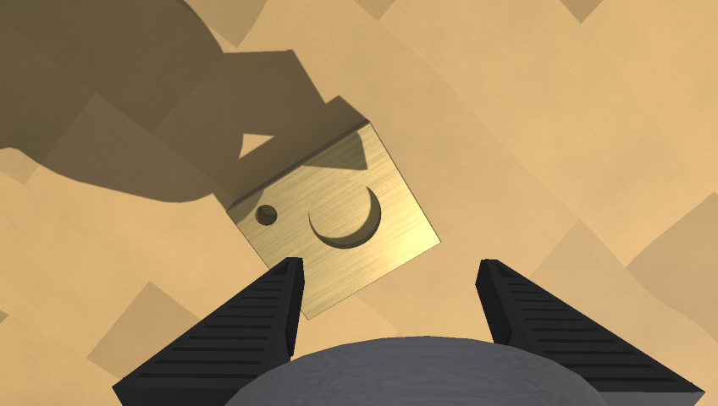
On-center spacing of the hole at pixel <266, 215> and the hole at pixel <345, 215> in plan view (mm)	30
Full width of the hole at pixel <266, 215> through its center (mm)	8
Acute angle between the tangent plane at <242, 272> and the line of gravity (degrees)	90
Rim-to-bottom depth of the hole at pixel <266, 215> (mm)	14
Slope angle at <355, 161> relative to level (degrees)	0
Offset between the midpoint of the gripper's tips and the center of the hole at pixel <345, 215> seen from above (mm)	12
